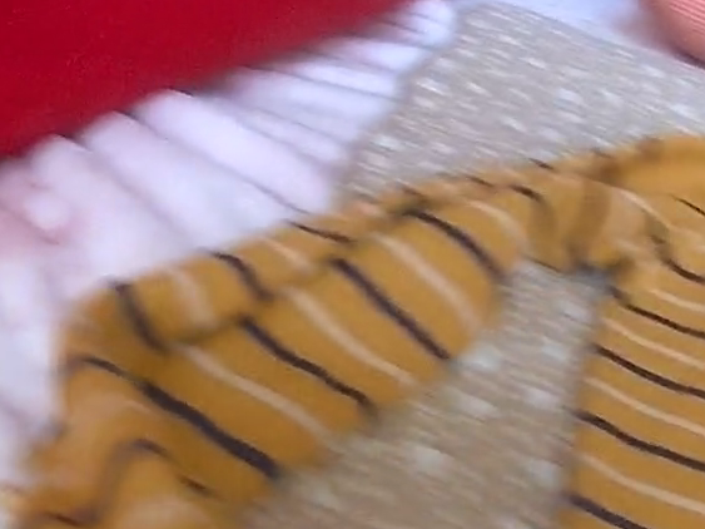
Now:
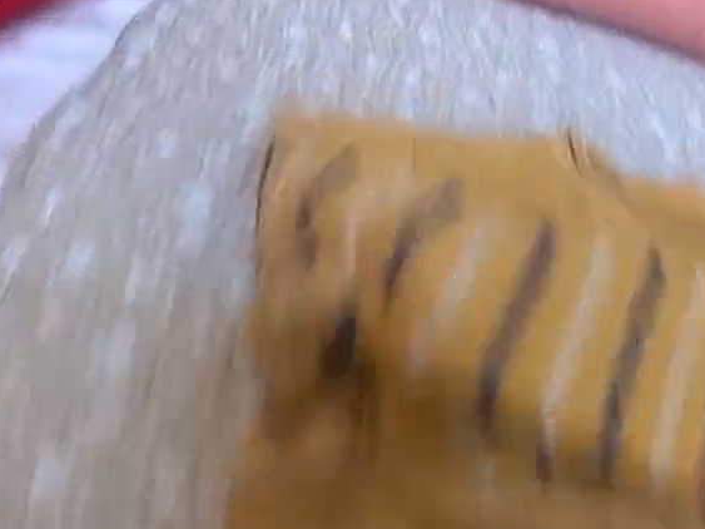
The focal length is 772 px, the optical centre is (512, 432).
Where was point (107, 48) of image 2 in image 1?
[395, 88]
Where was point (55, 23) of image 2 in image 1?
[332, 61]
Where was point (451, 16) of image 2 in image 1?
[699, 94]
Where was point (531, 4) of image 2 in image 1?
out of view
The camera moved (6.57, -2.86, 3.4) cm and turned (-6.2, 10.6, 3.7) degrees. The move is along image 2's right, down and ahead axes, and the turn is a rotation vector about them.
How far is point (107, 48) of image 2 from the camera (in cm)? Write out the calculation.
Match in image 1: (395, 88)
Lens distortion: too large to triangulate
Depth by eye ~ 34.9 cm
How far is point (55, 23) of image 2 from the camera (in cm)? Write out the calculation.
Match in image 1: (332, 61)
Lens distortion: too large to triangulate
Depth by eye ~ 35.1 cm
